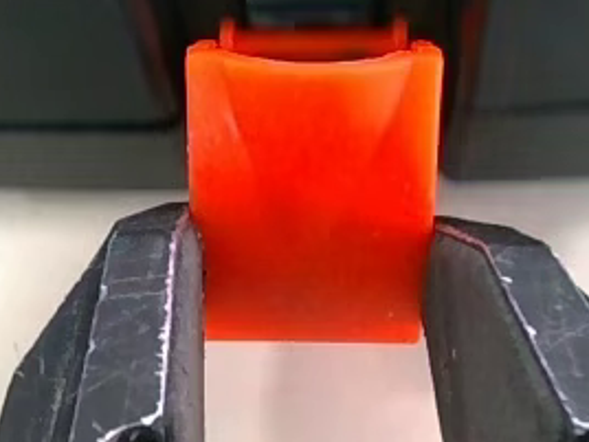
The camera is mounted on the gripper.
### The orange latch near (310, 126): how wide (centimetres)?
2.8

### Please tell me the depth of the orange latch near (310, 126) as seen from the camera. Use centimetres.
9.5

